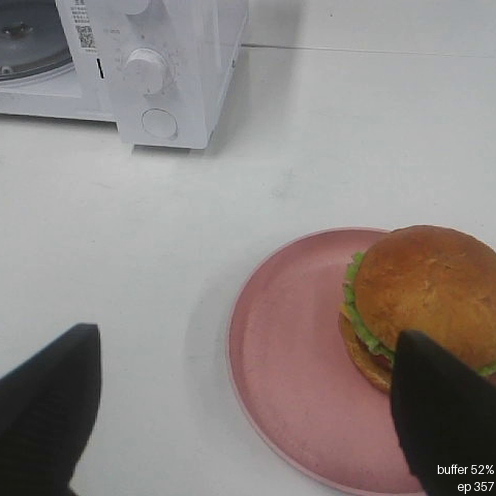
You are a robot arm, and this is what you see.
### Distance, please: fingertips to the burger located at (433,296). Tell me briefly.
Estimated at 215 mm.

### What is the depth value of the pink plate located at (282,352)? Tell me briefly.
The pink plate located at (282,352) sits about 388 mm away.

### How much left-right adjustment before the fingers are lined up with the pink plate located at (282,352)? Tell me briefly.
My estimate is 27 mm to the right.

